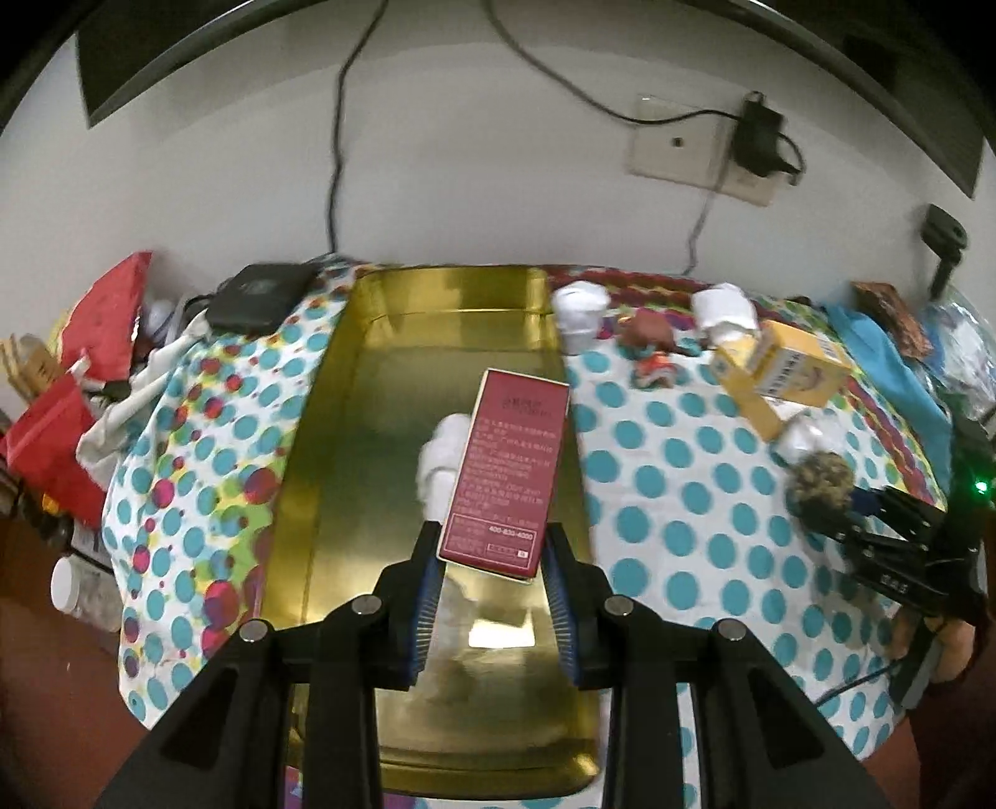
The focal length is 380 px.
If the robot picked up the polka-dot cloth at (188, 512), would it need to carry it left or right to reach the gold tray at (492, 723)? right
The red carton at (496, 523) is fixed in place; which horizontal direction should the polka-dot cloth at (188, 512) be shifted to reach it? right
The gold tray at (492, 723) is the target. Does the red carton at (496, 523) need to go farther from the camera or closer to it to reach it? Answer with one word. farther
